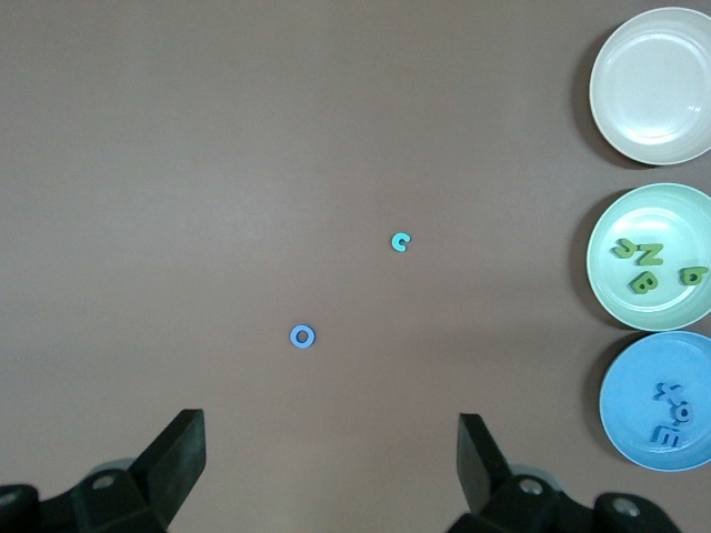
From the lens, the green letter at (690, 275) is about fifty-nine centimetres away.
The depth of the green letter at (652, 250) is fifty-eight centimetres.
